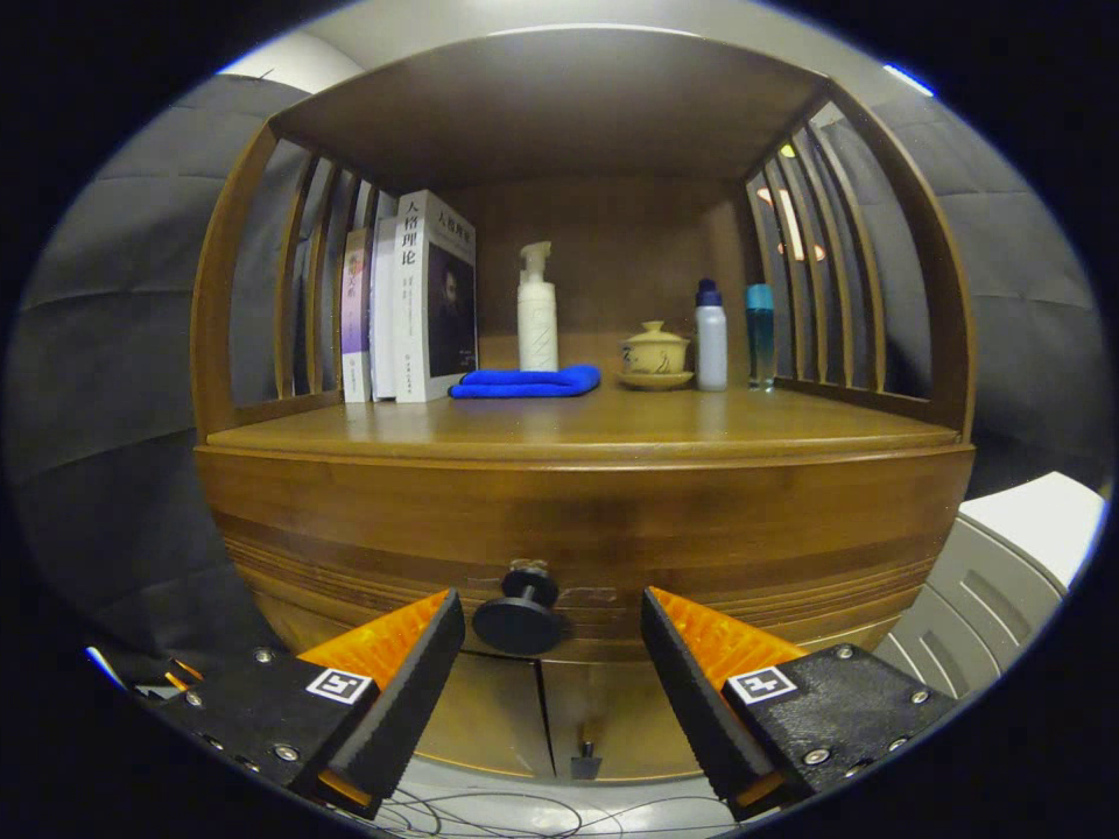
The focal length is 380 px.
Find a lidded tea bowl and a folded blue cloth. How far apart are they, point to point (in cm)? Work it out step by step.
Lidded tea bowl: pixel (655, 355), depth: about 38.5 cm
Folded blue cloth: pixel (527, 381), depth: about 37.3 cm
Gap across the image: about 13.8 cm
Depth gap = 38.5 - 37.3 = 1.2 cm
Distance = sqrt(gap across the image^2 + depth gap^2) = sqrt(13.8^2 + 1.2^2) = 13.9 cm
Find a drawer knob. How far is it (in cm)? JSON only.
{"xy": [520, 619], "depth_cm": 14.2}
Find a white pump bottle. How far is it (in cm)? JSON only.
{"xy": [535, 309], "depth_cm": 40.6}
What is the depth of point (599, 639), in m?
0.182
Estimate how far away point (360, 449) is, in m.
0.195
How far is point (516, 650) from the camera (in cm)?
14.7
